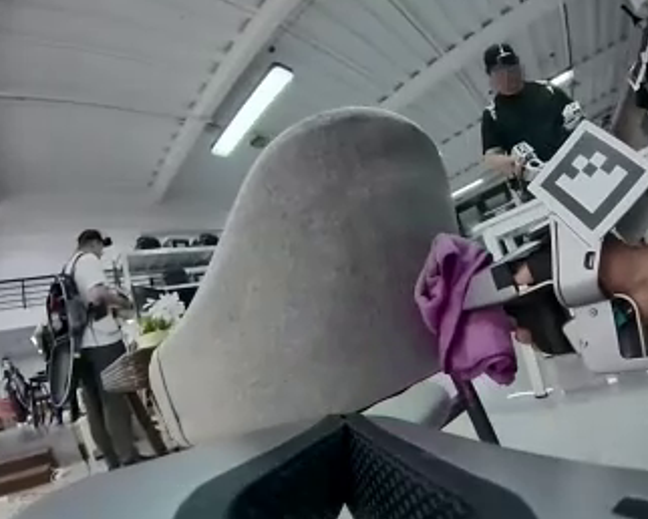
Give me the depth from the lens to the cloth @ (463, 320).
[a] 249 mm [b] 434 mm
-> a
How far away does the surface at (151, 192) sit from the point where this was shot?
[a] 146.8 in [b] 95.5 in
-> a
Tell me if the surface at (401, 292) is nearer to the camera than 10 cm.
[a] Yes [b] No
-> b
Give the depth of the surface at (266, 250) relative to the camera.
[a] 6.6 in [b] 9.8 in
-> b
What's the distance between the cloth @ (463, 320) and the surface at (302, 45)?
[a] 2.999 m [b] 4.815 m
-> a
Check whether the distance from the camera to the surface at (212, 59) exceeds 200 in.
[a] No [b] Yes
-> a
